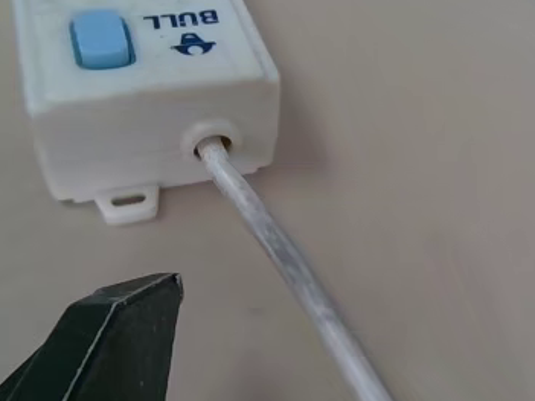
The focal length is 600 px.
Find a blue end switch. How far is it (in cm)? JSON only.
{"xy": [101, 35], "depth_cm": 14.6}
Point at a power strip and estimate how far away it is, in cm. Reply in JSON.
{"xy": [148, 63], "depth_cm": 14.7}
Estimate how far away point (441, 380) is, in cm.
13.8
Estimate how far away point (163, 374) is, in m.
0.094
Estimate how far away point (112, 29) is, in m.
0.148
